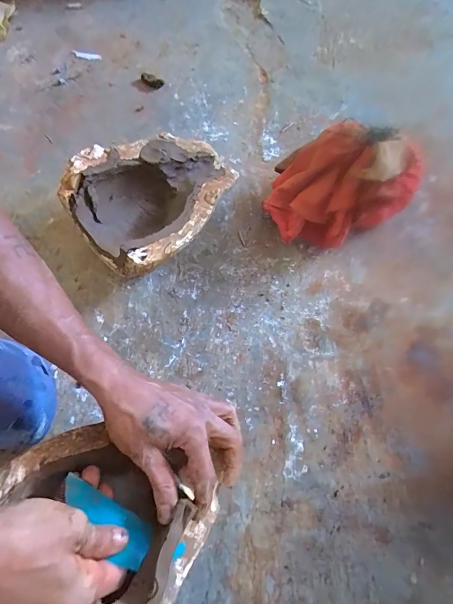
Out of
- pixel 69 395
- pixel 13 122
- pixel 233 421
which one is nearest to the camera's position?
pixel 233 421

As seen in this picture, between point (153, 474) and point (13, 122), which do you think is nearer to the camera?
point (153, 474)

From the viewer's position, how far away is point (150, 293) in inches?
19.57

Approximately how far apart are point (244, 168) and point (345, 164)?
0.203 meters

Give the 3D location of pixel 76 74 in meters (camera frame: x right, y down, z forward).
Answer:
(-0.286, -0.433, 0.665)

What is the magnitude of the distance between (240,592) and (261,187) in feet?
1.765

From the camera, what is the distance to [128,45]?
72.9 centimetres

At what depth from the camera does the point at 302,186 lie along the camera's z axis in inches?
18.97

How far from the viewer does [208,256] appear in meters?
0.525

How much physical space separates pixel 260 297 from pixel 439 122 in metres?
0.468

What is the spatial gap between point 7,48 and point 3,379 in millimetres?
675

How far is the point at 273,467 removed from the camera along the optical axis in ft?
1.362

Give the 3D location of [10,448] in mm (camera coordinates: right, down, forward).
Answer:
(-240, 163, 388)

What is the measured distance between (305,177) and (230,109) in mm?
272

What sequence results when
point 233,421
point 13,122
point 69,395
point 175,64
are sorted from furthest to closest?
point 175,64, point 13,122, point 69,395, point 233,421

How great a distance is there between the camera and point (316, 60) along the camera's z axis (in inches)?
27.00

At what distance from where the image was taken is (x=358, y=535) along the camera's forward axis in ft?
1.284

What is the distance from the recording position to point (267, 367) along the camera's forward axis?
18.23 inches

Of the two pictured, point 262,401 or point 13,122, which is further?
point 13,122

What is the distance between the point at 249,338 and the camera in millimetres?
476

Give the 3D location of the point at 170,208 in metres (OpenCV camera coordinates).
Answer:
(-0.085, -0.141, 0.529)

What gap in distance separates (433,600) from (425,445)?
0.154 meters

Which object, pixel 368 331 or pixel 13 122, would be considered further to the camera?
pixel 13 122
